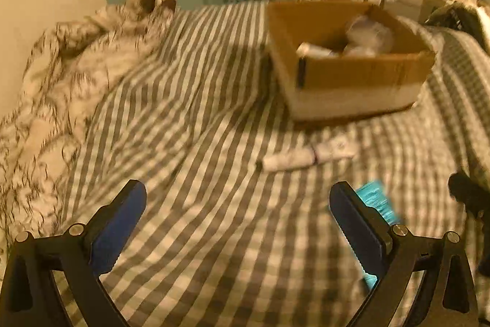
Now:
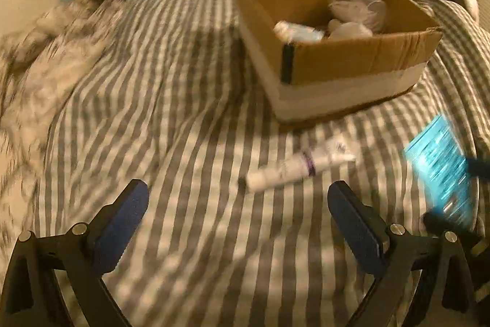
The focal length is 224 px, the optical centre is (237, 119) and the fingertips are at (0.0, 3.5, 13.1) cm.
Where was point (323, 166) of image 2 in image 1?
[326, 158]
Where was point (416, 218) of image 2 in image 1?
[404, 207]
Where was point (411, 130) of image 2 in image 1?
[403, 138]
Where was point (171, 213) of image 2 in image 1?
[200, 176]
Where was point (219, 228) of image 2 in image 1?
[236, 194]
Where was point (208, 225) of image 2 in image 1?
[228, 188]
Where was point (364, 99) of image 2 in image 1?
[365, 109]
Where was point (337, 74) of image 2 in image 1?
[342, 84]
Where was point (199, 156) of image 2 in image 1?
[228, 139]
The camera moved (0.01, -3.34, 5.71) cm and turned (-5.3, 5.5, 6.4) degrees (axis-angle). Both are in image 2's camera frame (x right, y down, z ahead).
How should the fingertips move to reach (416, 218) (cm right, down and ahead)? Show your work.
In image 1: (404, 207)
Lens distortion: too large to triangulate
Depth ~ 14.1 cm
Right of the camera ~ 16.5 cm
Down from the camera ~ 9.1 cm
Offset = (right, down, depth) - fingertips = (16.5, 9.1, 14.1) - (0.0, 3.5, 13.1) = (16.5, 5.6, 1.0) cm
Is that point where the fingertips would close? no
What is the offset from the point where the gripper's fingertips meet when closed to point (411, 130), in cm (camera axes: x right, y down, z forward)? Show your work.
In image 1: (403, 138)
Lens distortion: noticeable, but triangulation still works here
Without the rotation = (403, 138) rotated by (5.3, -5.5, -6.4) degrees = (372, 100)
Disparity in x = 372 - 411 = -39 px
Pixels from centre = 372 - 237 = 135 px
Depth = (focal length * move right - pixels from centre * move ahead) / disparity = (224 * 0.01 - 135 * 5.71) / (-39) = (2.24 - 770.85) / (-39) = -768.61 / (-39) = 19.7 cm
Right of the camera ~ 19.6 cm
Down from the camera ~ 1.3 cm
Offset = (right, down, depth) - fingertips = (19.6, 1.3, 19.7) - (0.0, 3.5, 13.1) = (19.6, -2.2, 6.6) cm
Is that point where the fingertips would close? no
